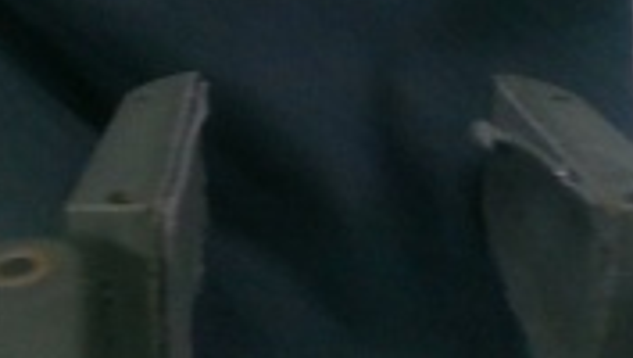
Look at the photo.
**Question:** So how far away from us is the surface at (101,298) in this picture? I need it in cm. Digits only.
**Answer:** 7.3

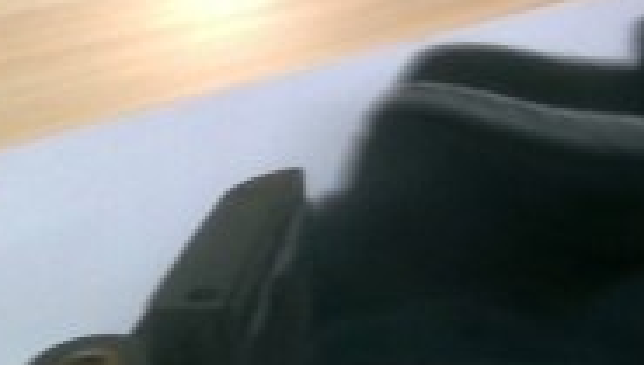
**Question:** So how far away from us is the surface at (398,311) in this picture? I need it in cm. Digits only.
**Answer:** 18.9

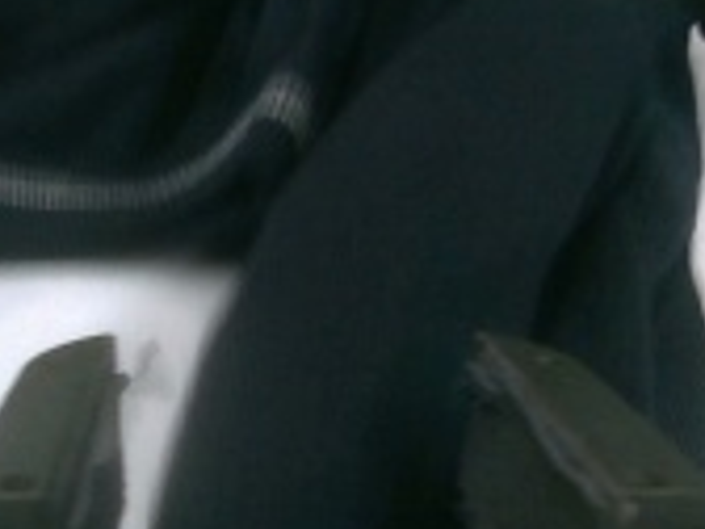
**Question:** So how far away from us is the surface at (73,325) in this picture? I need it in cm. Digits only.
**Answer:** 24.6

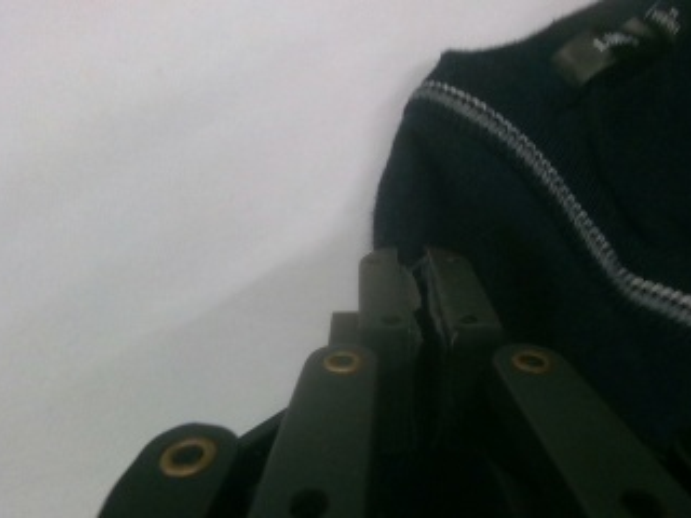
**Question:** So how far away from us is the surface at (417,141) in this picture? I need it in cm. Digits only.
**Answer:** 12.7

